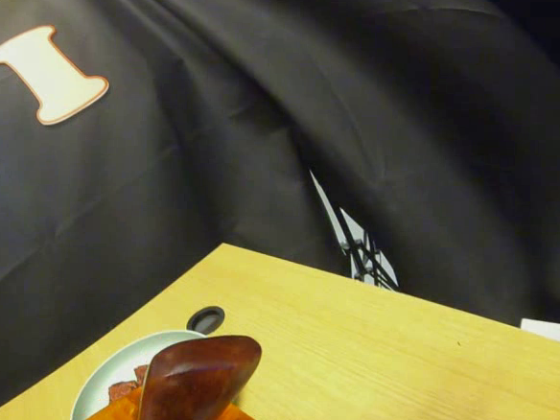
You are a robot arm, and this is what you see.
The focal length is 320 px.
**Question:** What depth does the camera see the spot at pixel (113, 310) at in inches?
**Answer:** ~19.8 in.

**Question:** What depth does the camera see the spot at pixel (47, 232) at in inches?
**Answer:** ~17.0 in.

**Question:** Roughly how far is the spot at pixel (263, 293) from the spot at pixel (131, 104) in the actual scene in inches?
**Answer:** ~19.1 in.

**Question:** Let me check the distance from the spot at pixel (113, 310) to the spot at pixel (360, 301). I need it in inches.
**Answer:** ~18.0 in.

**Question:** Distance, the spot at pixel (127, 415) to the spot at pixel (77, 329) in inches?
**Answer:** ~20.1 in.

